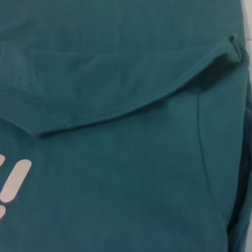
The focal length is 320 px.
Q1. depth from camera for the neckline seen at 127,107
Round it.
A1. 27 centimetres

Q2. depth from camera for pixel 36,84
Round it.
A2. 30 centimetres

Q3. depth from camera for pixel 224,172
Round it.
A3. 22 centimetres

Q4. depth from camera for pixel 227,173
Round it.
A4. 22 centimetres

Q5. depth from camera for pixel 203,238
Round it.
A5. 20 centimetres

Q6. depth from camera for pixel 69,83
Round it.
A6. 29 centimetres

